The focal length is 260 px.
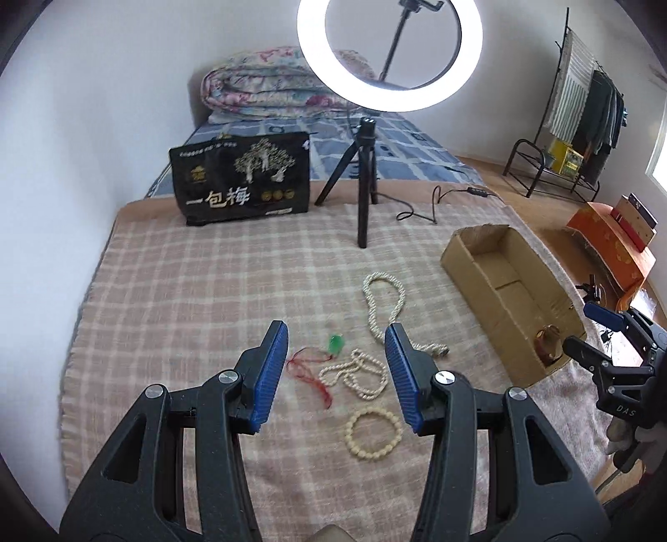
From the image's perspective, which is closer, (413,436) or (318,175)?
(413,436)

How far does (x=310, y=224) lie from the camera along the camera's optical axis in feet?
1.423

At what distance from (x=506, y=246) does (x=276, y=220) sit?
0.429 meters

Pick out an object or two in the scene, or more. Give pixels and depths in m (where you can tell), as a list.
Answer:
- long cream bead necklace (385,308)
- black printed bag (243,179): 0.381 m
- thinner bead strand (354,375)
- cream bead bracelet (374,433)
- brown watch (548,340): 0.287 m
- red cord (327,398)

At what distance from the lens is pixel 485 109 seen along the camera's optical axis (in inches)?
56.48

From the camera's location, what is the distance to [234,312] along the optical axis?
0.981 ft

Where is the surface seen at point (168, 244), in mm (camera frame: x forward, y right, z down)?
(364, -276, -31)

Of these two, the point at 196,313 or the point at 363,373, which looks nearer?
the point at 363,373

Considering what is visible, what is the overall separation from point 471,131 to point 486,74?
19.61 inches

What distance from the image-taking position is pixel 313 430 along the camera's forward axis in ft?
0.710

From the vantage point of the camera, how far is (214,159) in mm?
349

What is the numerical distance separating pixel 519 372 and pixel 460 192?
47.8cm

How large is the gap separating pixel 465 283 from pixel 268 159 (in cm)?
35.4

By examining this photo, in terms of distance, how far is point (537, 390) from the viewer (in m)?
0.244

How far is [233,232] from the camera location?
1.316ft

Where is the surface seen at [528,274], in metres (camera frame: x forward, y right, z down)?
(0.367, 0.351, 0.021)

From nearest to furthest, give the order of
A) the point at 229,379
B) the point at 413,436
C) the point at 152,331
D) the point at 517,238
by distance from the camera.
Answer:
the point at 229,379, the point at 413,436, the point at 152,331, the point at 517,238

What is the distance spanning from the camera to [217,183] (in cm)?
37.0
